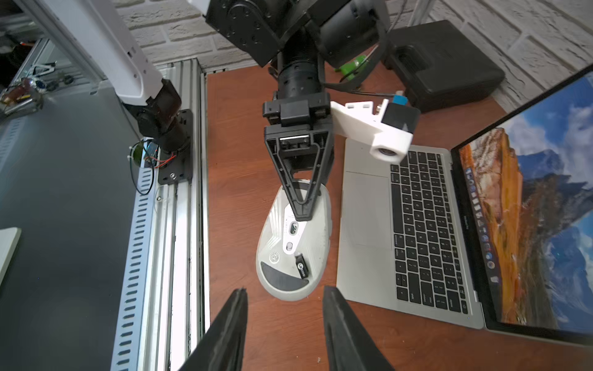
If this photo is mirrored horizontally, which side of the upturned grey-white oval mouse seen at (311, 245) will the slim silver-grey laptop seen at (426, 224) be on, right or left?
left
If something is placed just left of the slim silver-grey laptop seen at (426, 224) in the picture, is it on the side of the slim silver-grey laptop seen at (426, 224) that faces the upturned grey-white oval mouse seen at (311, 245)?
yes
If the only one of the upturned grey-white oval mouse seen at (311, 245) and the slim silver-grey laptop seen at (426, 224) left unmoved is the one nearest the lens, is the upturned grey-white oval mouse seen at (311, 245) left unmoved?
yes
